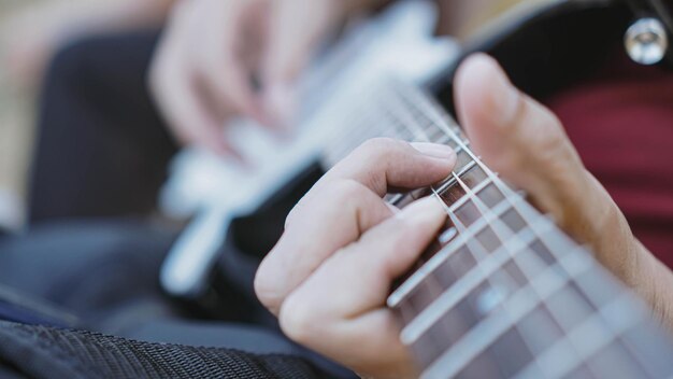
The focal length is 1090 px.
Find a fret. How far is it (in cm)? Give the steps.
Pixel: (460, 285)
Edges: (400, 337), (529, 230)
Size in the image = sqrt((529 - 400)^2 + (337 - 230)^2) = 168 px
True size: about 4.6 cm
Depth = focal length * true size / size in the image = 1090 * 4.6 / 168 = 29.8 cm
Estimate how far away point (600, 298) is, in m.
0.28
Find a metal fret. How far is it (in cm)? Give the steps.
Pixel: (446, 254)
Edges: (388, 303), (520, 198)
Size in the image = sqrt((520 - 388)^2 + (303 - 198)^2) = 169 px
True size: about 4.9 cm
Depth = focal length * true size / size in the image = 1090 * 4.9 / 169 = 31.6 cm
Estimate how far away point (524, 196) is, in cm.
31.8
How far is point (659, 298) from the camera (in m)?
0.34
